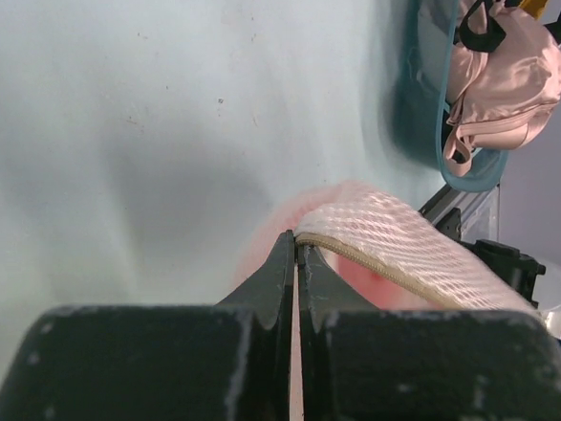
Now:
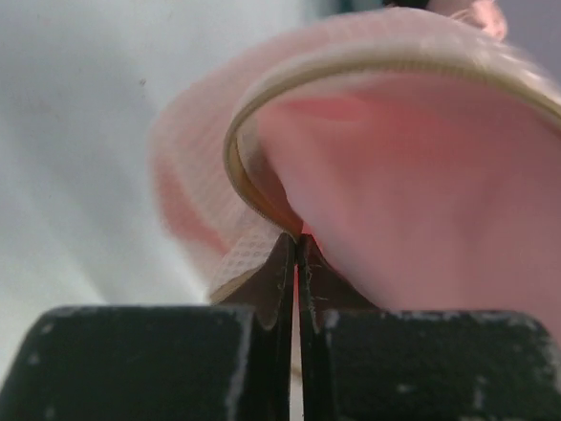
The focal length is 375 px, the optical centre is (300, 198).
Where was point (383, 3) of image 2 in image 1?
[454, 41]
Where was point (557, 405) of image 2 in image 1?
on the gripper
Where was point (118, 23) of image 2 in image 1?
[210, 41]
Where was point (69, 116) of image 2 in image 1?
[155, 129]
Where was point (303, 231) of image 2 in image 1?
moved
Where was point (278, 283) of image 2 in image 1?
on the gripper
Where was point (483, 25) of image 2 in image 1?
[549, 73]
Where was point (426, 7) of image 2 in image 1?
[496, 50]
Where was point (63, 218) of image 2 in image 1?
[137, 228]
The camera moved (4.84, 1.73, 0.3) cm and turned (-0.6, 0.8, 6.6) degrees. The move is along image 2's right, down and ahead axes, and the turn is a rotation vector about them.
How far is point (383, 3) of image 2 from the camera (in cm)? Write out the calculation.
Match in image 1: (454, 41)
Lens distortion: small
With the camera's turn undone = (454, 41) rotated by (0.6, -0.8, -6.6) degrees = (429, 21)
Shift in x = 429 - 383 = 46 px
Pixels from centre = 429 - 300 = 129 px
Depth = (focal length · move right - pixels from centre · move ahead) / shift = (375 · 4.84 - 129 · 0.3) / 46 = (1815 - 38.7) / 46 = 1776.3 / 46 = 38.6 cm
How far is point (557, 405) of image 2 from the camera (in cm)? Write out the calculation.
Match in image 1: it moves with the camera, so can't triangulate
Depth by eye ≈ 3.0 cm
